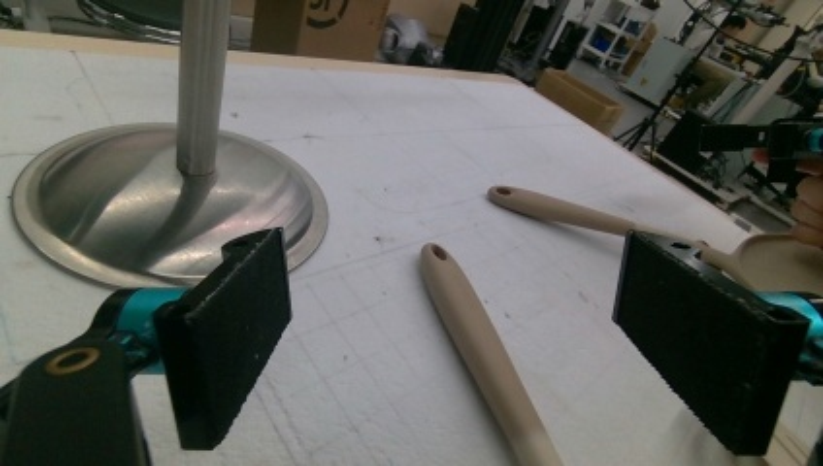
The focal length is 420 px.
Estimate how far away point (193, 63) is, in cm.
19.2
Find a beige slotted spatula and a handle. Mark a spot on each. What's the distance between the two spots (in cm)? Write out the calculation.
Beige slotted spatula: at (773, 265), depth ~ 37.5 cm
Handle: at (460, 311), depth ~ 22.1 cm
Gap in the image plane ~ 29.9 cm
Depth gap = 37.5 - 22.1 = 15.4 cm
Distance = sqrt(gap in the image plane**2 + depth gap**2) = sqrt(29.9**2 + 15.4**2) = 33.6 cm
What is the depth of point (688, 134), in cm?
252.1
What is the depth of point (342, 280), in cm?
23.1
